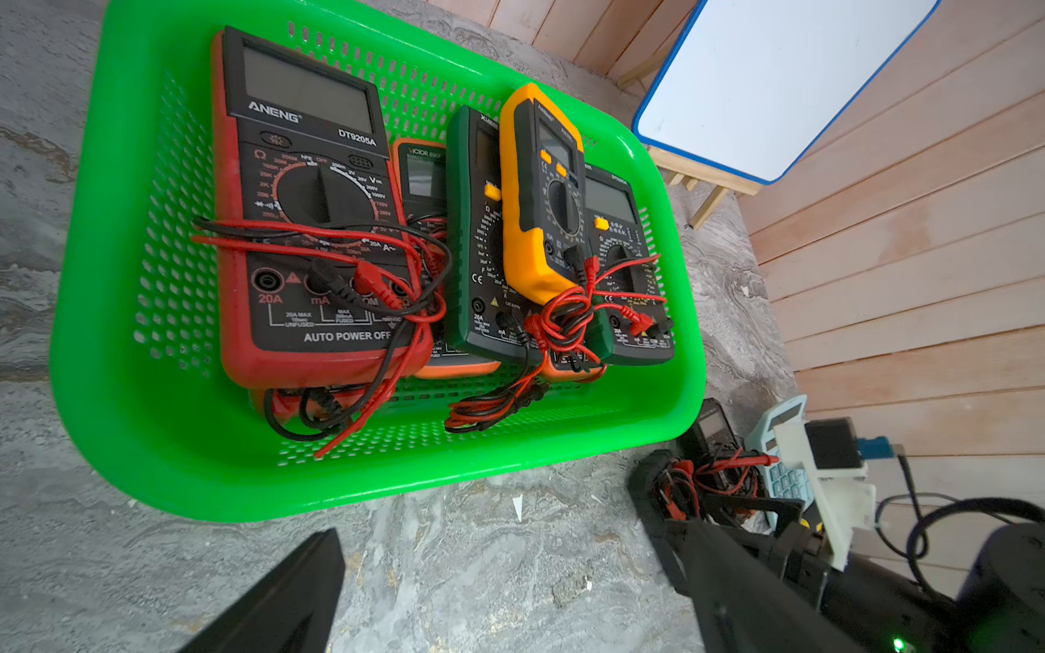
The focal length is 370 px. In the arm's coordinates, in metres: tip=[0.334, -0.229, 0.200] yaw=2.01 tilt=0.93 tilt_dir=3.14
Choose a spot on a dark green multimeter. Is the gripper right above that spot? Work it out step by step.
Dark green multimeter: at (480, 255)
Spot straight below the gripper: (376, 499)
Gap right in the image ≈ 0.030 m
Gap up in the image ≈ 0.137 m
Image right, in the arm's axes = (cos(yaw), sin(yaw)) = (cos(2.01), sin(2.01)) = (-0.425, 0.905)
Image up, in the arm's axes = (-sin(yaw), cos(yaw)) = (-0.905, -0.425)
Move = gap right × image right + gap up × image up = 0.030 × (-0.425, 0.905) + 0.137 × (-0.905, -0.425) = (-0.137, -0.031) m
Goal = tip + move = (0.334, -0.229) + (-0.137, -0.031) = (0.197, -0.260) m
Length of the move = √((-0.137)² + (-0.031)²) = 0.140 m
Lined up (within 0.02 m)? 0.140 ≥ 0.02, so no
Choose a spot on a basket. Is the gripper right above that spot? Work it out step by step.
Basket: at (170, 451)
Spot straight below the gripper: (376, 499)
Gap right in the image ≈ -0.094 m
Gap up in the image ≈ 0.023 m
Image right, in the arm's axes = (cos(yaw), sin(yaw)) = (cos(2.01), sin(2.01)) = (-0.425, 0.905)
Image up, in the arm's axes = (-sin(yaw), cos(yaw)) = (-0.905, -0.425)
Move = gap right × image right + gap up × image up = -0.094 × (-0.425, 0.905) + 0.023 × (-0.905, -0.425) = (0.019, -0.095) m
Goal = tip + move = (0.334, -0.229) + (0.019, -0.095) = (0.353, -0.324) m
Length of the move = √(0.019² + (-0.095)²) = 0.097 m
Lined up (within 0.02 m)? 0.097 ≥ 0.02, so no
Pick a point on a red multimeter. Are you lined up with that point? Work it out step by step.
Red multimeter: at (317, 219)
Spot straight below the gripper: (376, 499)
Gap right in the image ≈ -0.060 m
Gap up in the image ≈ 0.123 m
Image right, in the arm's axes = (cos(yaw), sin(yaw)) = (cos(2.01), sin(2.01)) = (-0.425, 0.905)
Image up, in the arm's axes = (-sin(yaw), cos(yaw)) = (-0.905, -0.425)
Move = gap right × image right + gap up × image up = -0.060 × (-0.425, 0.905) + 0.123 × (-0.905, -0.425) = (-0.086, -0.107) m
Goal = tip + move = (0.334, -0.229) + (-0.086, -0.107) = (0.248, -0.336) m
Length of the move = √((-0.086)² + (-0.107)²) = 0.137 m
Lined up (within 0.02 m)? 0.137 ≥ 0.02, so no
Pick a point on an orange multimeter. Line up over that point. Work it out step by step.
Orange multimeter: at (421, 179)
Spot straight below the gripper: (376, 499)
Gap right in the image ≈ -0.002 m
Gap up in the image ≈ 0.209 m
Image right, in the arm's axes = (cos(yaw), sin(yaw)) = (cos(2.01), sin(2.01)) = (-0.425, 0.905)
Image up, in the arm's axes = (-sin(yaw), cos(yaw)) = (-0.905, -0.425)
Move = gap right × image right + gap up × image up = -0.002 × (-0.425, 0.905) + 0.209 × (-0.905, -0.425) = (-0.188, -0.091) m
Goal = tip + move = (0.334, -0.229) + (-0.188, -0.091) = (0.146, -0.320) m
Length of the move = √((-0.188)² + (-0.091)²) = 0.209 m
Lined up before the move (within 0.02 m)? 0.209 ≥ 0.02, so no
